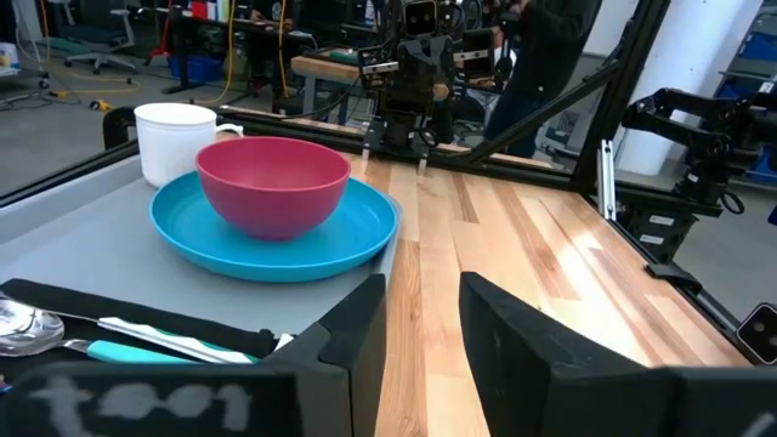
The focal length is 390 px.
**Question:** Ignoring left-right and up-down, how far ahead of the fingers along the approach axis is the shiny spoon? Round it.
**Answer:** 11 cm.

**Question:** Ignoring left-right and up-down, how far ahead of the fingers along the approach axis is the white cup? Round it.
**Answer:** 34 cm.

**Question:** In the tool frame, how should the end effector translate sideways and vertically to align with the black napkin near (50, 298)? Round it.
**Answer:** Left by 25 cm, down by 9 cm.

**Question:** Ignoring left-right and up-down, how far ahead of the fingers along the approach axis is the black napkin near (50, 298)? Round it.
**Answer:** 14 cm.

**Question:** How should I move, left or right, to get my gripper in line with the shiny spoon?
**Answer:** Left.

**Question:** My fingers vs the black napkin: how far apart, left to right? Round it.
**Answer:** Left by 25 cm.

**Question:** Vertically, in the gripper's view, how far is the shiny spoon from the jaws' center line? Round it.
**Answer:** Down by 9 cm.

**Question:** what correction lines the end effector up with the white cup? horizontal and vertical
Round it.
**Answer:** Left by 25 cm, up by 1 cm.

